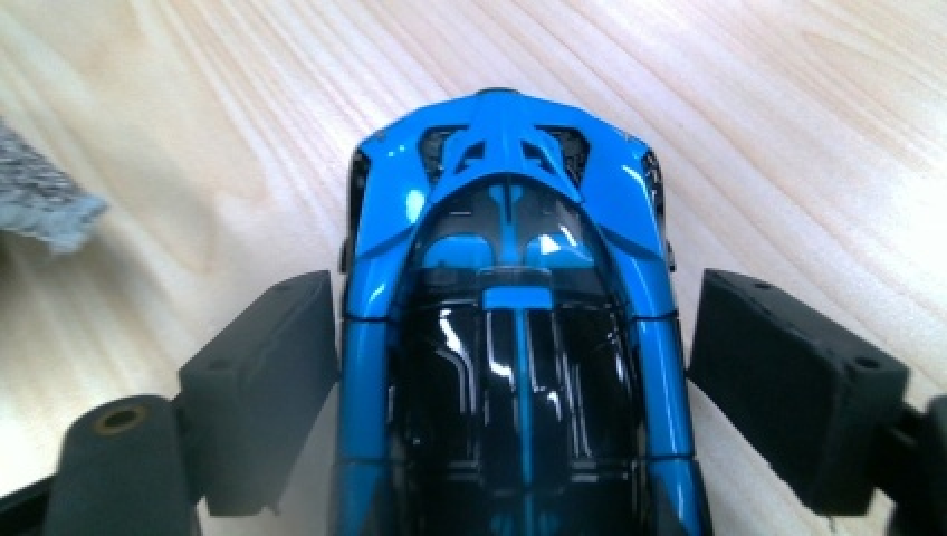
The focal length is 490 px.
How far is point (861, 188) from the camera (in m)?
0.129
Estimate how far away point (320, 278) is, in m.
0.087
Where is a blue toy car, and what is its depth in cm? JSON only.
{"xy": [514, 414], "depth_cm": 7.0}
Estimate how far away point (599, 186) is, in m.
0.085
